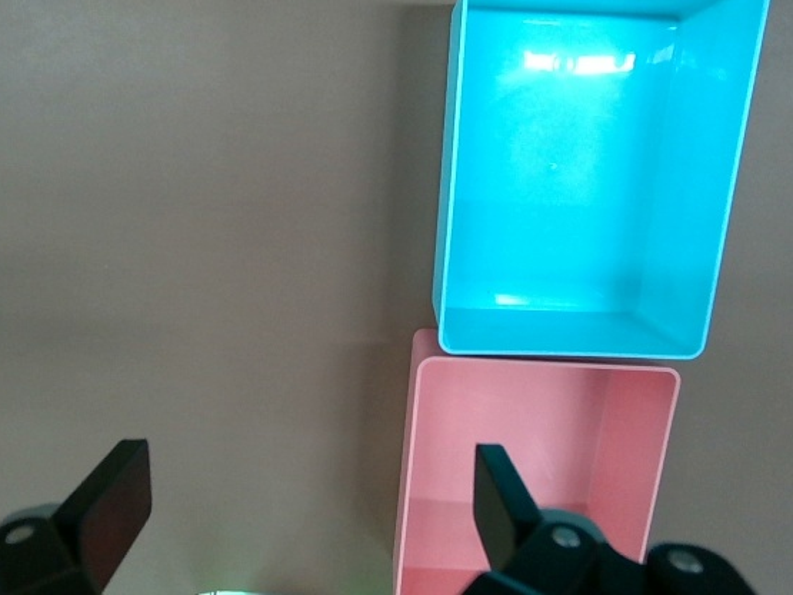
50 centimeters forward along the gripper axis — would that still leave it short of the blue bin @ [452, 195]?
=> No
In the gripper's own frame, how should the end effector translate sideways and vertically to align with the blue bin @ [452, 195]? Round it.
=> It's 9 centimeters to the right and 7 centimeters up.
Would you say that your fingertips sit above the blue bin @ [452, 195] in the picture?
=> No.
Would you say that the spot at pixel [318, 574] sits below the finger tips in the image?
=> Yes.
